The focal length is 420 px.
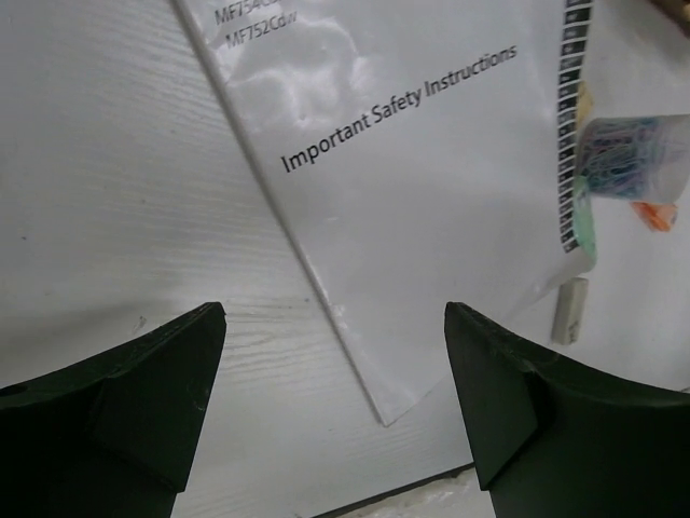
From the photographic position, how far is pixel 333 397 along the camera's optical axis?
22.1 centimetres

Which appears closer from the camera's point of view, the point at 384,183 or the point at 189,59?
the point at 189,59

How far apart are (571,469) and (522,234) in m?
0.228

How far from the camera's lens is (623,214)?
1.204 ft

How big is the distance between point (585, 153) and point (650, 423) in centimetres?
30.1

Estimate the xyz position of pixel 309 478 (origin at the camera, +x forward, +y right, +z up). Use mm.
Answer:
(224, -20, -114)

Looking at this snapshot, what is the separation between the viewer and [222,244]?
0.169 m

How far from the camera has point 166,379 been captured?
4.04 inches

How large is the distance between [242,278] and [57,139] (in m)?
0.079

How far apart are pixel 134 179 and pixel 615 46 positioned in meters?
0.333

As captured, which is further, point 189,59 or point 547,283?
point 547,283

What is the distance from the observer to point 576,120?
24.4cm

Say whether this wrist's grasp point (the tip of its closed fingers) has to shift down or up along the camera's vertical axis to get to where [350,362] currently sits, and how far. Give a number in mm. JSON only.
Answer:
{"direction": "down", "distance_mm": 35}

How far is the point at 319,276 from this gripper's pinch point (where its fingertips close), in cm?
5.1

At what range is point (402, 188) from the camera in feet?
0.706

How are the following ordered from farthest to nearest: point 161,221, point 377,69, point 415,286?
point 415,286
point 377,69
point 161,221

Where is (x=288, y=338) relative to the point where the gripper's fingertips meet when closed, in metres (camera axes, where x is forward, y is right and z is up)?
(0.047, -0.022, -0.018)

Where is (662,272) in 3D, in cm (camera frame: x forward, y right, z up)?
(45.1, 34.0, -0.8)

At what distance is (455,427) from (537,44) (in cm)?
23.9

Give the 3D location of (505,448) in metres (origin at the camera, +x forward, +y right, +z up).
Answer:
(0.092, 0.035, -0.040)

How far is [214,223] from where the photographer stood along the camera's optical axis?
16.5 centimetres

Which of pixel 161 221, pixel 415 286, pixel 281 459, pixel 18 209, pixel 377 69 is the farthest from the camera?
pixel 415 286

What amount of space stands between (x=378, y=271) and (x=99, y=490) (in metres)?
0.160

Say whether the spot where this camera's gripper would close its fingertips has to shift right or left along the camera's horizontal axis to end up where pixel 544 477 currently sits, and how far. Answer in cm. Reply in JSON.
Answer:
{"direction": "right", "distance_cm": 4.1}

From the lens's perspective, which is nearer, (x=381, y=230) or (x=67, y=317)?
(x=67, y=317)

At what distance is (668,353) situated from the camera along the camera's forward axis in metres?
0.529

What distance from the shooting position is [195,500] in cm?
18.8
